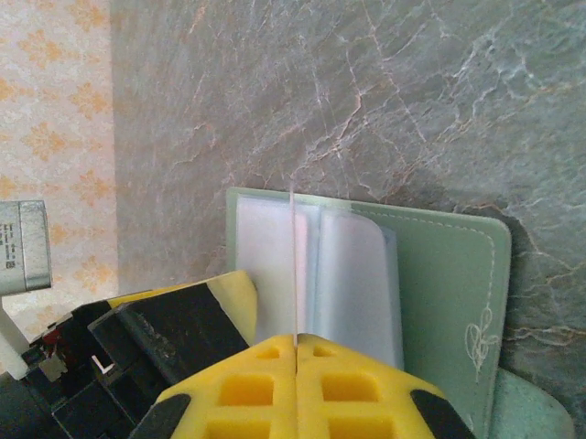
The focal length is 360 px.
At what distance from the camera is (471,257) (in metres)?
0.105

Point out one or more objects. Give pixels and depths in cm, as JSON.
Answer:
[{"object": "credit card", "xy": [303, 265], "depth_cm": 15.1}, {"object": "open card holder", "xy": [449, 275], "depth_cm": 11.1}]

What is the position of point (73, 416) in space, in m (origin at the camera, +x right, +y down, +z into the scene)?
(-0.087, 0.078, 0.138)

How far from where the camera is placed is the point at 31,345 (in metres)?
0.168

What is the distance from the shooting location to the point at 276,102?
187 millimetres

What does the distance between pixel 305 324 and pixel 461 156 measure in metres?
0.089

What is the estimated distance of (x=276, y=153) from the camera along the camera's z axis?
0.188 m

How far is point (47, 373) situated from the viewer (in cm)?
14.1

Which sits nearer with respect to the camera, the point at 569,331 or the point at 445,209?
the point at 569,331

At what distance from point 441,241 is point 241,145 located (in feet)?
0.468

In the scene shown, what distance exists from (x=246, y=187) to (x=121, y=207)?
39.5 centimetres

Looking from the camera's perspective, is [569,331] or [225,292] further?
[225,292]

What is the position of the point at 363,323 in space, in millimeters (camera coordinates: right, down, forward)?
(24, 38, 126)

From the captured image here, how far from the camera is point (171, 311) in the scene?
0.476 feet

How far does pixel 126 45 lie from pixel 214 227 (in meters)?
0.365

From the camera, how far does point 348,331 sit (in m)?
0.132

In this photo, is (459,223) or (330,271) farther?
(330,271)

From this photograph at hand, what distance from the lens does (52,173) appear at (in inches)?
21.74
